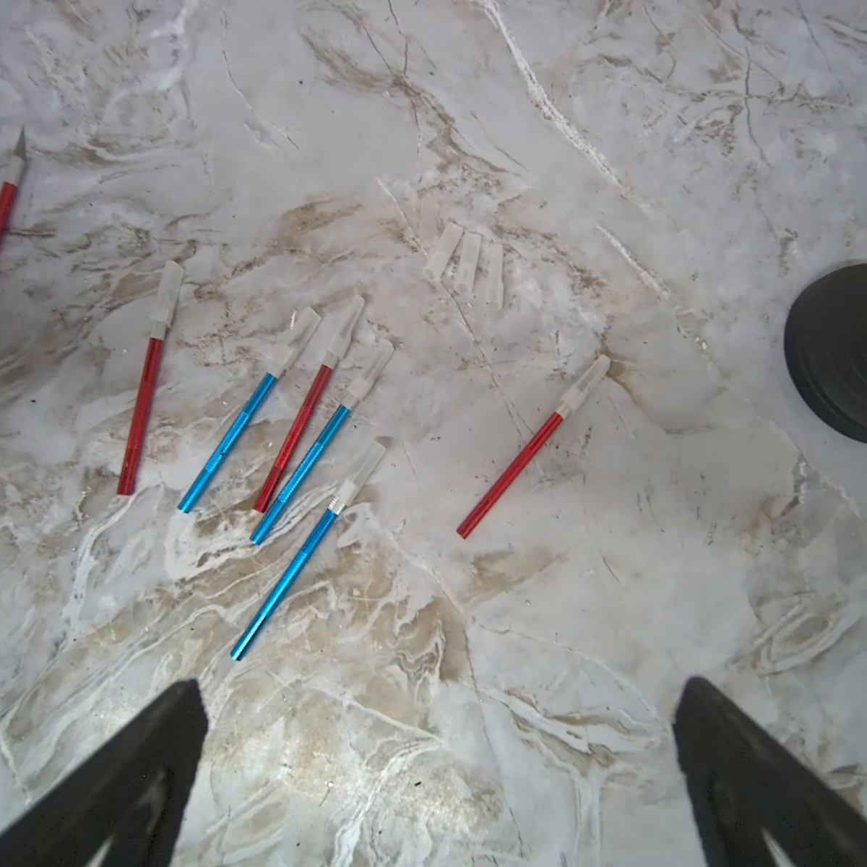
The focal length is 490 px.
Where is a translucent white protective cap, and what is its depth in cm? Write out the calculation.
Position in the image: (362, 467)
Edge pixels: (334, 512), (378, 442)
Size in pixels = √((378 − 334)² + (512 − 442)²) = 83 px
Actual size ≈ 4.8 cm
Distance = focal length × actual size / size in pixels = 490 × 4.8 / 83 = 28.3 cm
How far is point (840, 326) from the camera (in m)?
0.31
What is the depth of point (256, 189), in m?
0.35
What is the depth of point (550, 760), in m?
0.28
